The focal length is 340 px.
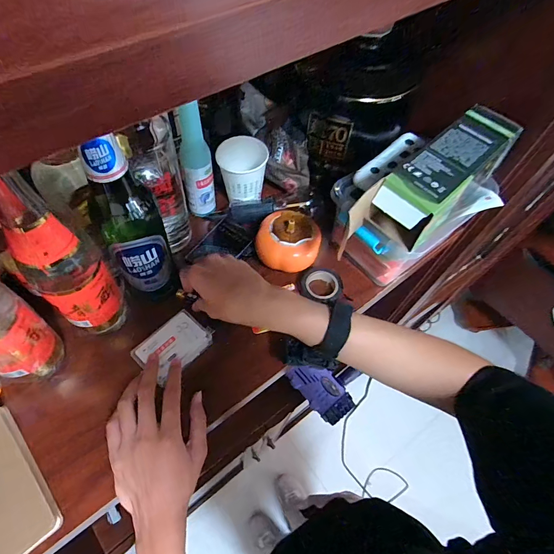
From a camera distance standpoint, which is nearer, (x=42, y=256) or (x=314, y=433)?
(x=42, y=256)

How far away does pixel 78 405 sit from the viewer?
404mm

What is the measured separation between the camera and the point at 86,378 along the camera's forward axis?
419 millimetres

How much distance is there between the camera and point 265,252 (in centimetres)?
46.4

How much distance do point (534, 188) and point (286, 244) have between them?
0.715m

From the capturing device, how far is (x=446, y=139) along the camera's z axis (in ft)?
1.319

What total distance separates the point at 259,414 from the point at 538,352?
158.7cm

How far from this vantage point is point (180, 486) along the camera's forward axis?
31.4 centimetres

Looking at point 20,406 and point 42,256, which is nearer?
point 42,256

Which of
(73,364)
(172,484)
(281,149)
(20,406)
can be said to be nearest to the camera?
(172,484)

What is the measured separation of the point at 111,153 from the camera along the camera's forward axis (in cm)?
28.3

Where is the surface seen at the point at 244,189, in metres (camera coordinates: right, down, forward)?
(-0.050, -0.129, 0.517)

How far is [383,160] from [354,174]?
4.0 cm

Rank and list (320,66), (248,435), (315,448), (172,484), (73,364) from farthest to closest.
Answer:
(315,448), (248,435), (320,66), (73,364), (172,484)

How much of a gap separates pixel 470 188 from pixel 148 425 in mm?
484

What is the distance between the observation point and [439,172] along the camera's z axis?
1.223 ft

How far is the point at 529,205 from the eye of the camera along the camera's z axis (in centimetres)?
84.1

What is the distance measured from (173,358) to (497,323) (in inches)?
73.28

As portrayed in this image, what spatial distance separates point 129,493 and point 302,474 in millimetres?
1364

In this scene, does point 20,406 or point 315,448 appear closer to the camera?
point 20,406

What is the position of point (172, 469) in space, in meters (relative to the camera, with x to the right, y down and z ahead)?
(-0.104, 0.192, 0.313)

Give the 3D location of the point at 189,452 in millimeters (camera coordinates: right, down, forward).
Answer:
(-94, 189, 341)

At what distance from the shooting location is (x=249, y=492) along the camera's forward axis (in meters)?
1.523
